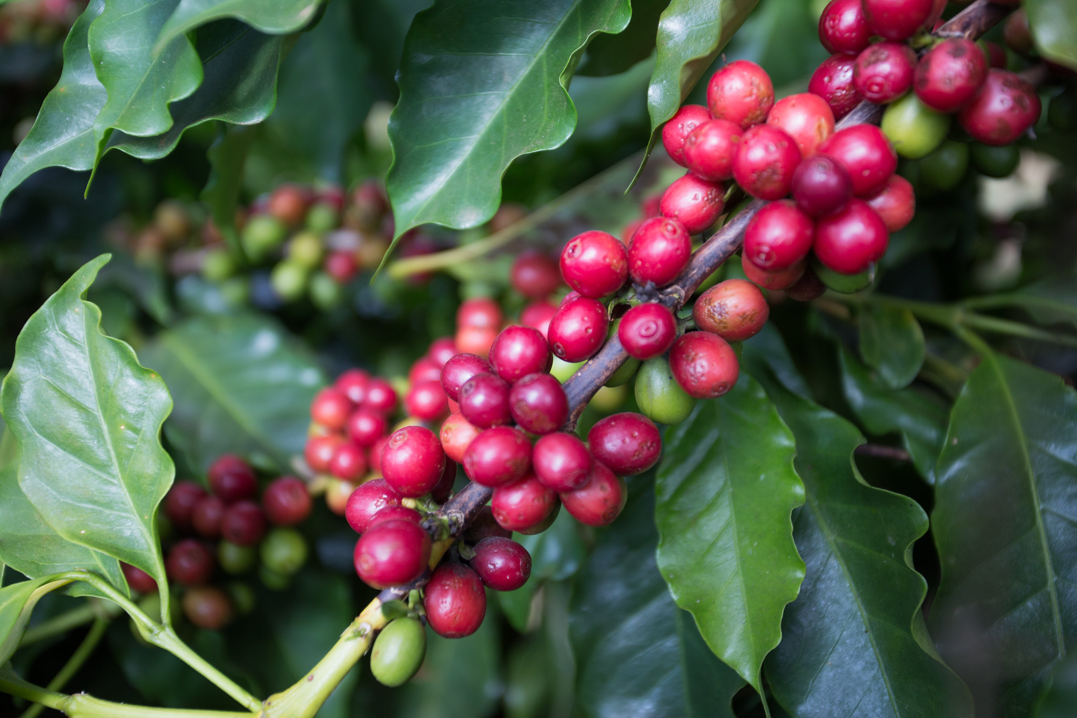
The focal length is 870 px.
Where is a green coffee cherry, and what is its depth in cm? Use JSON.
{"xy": [398, 651], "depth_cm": 16.7}
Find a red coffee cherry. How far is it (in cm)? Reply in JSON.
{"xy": [1001, 109], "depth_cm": 17.5}
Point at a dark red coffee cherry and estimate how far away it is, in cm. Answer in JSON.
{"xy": [703, 364], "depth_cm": 16.9}
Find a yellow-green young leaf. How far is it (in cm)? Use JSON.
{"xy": [730, 523], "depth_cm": 21.7}
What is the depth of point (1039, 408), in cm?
24.0
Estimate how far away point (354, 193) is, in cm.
37.5
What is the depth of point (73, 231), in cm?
38.4
